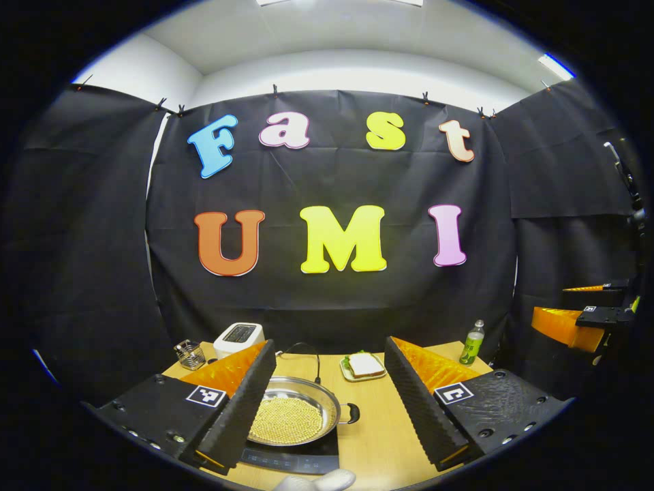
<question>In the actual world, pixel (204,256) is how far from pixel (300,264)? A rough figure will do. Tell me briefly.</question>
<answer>Around 15 in, point to point.</answer>
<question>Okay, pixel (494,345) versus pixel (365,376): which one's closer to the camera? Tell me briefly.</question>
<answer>Pixel (365,376) is in front.</answer>
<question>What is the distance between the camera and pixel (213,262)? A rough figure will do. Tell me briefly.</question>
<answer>Looks like 30 in.</answer>
